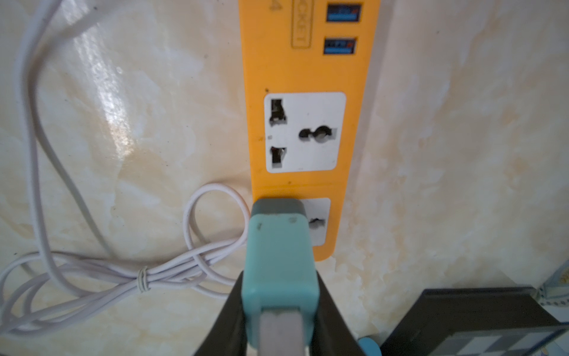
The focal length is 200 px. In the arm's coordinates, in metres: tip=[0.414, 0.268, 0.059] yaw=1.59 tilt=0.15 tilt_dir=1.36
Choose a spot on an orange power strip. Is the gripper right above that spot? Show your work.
Orange power strip: at (307, 41)
Spot straight below the gripper: (268, 211)
Offset right in the picture ≈ 0.012 m
Offset up in the picture ≈ 0.094 m
Picture right, in the arm's axes = (cos(yaw), sin(yaw)) = (cos(1.59), sin(1.59)) = (-0.019, 1.000)
Picture up, in the arm's axes = (-sin(yaw), cos(yaw)) = (-1.000, -0.019)
Move = offset right × picture right + offset up × picture up = 0.012 × (-0.019, 1.000) + 0.094 × (-1.000, -0.019) = (-0.094, 0.010) m
New position = tip + move = (0.414, 0.268) + (-0.094, 0.010) = (0.320, 0.278) m
Length of the move = √((-0.094)² + 0.010²) = 0.095 m
Lined up (within 0.02 m)? 0.095 ≥ 0.02, so no
